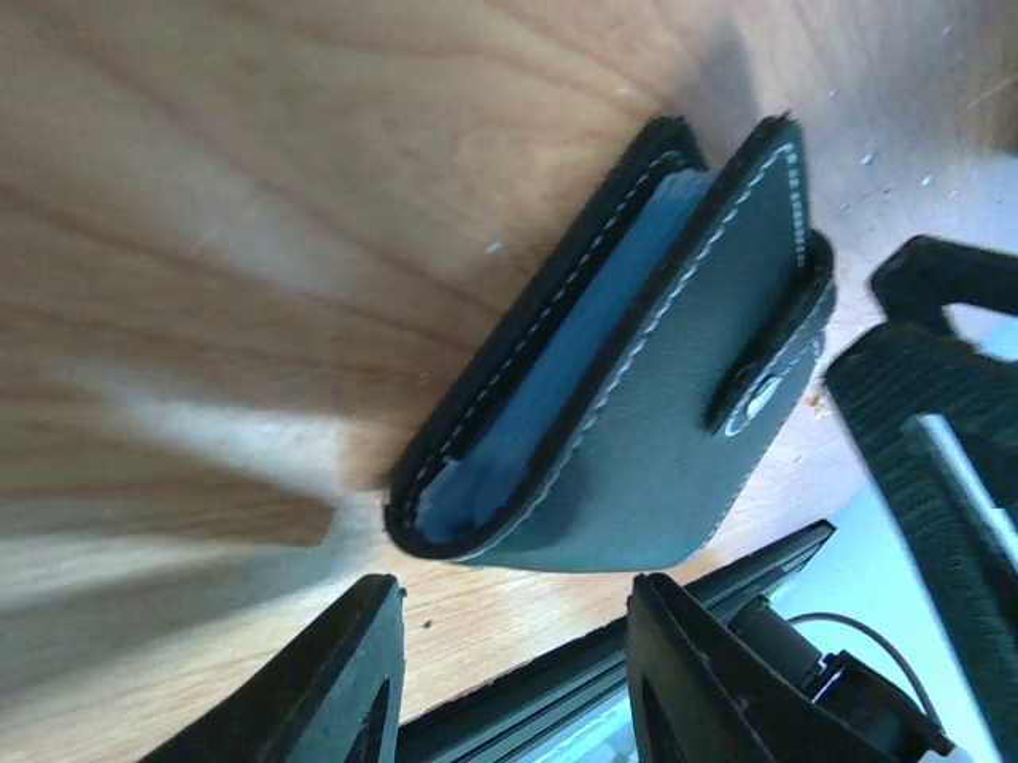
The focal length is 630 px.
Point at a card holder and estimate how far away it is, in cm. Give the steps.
Location: (610, 422)
Endpoints: (505, 565), (802, 162)
Size in the image = √((802 − 505)² + (565 − 162)²) = 501 px
True size ≈ 7.3 cm
Depth = focal length × true size / size in the image = 630 × 7.3 / 501 = 9.2 cm
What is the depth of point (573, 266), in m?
0.088
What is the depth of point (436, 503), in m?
0.088
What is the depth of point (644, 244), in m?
0.086
